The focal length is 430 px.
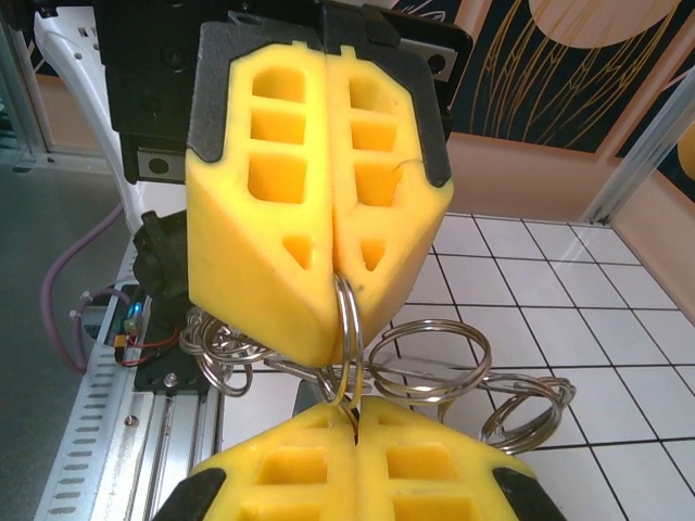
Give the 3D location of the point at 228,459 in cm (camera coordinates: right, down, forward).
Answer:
(-1.8, 3.0, 6.6)

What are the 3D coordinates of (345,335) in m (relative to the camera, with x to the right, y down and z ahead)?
(0.000, 0.011, 0.067)

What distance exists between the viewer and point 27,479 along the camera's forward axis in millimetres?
349

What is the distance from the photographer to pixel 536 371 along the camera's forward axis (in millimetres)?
537

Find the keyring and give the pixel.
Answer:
(434, 358)

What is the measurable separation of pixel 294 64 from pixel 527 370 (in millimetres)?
535

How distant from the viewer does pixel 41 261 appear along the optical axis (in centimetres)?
50.2

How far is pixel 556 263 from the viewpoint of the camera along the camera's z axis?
27.81 inches

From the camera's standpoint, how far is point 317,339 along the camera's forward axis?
6.9cm

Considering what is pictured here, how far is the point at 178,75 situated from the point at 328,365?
86 mm

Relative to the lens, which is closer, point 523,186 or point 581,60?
point 581,60

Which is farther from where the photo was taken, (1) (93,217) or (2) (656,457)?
(1) (93,217)

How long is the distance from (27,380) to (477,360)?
0.481 m

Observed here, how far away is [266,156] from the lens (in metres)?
0.075

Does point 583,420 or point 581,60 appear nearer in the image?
point 583,420

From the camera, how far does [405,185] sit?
8.3cm

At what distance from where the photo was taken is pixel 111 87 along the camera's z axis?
0.359 ft

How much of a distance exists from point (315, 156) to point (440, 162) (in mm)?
27
